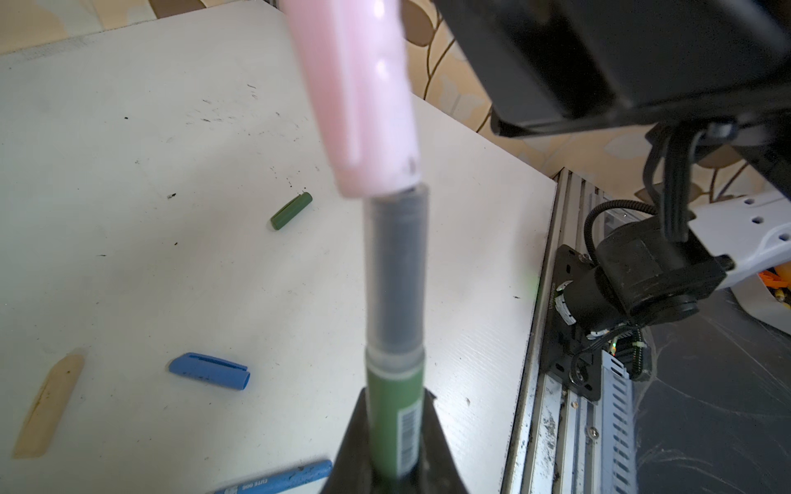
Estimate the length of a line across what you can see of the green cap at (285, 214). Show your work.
Physical size ≈ 5.7 cm
Opposite edges: (272, 226), (309, 194)
Apparent size = √((309 − 272)² + (226 − 194)²) = 49 px
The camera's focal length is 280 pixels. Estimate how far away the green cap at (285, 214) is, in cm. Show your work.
Depth = focal length × physical size / apparent size = 280 × 5.7 / 49 = 32.6 cm
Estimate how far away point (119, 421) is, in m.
0.20
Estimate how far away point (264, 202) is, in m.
0.32
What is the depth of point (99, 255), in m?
0.25
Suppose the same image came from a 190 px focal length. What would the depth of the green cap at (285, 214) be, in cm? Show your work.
Depth = focal length × physical size / apparent size = 190 × 5.7 / 49 = 22.1 cm
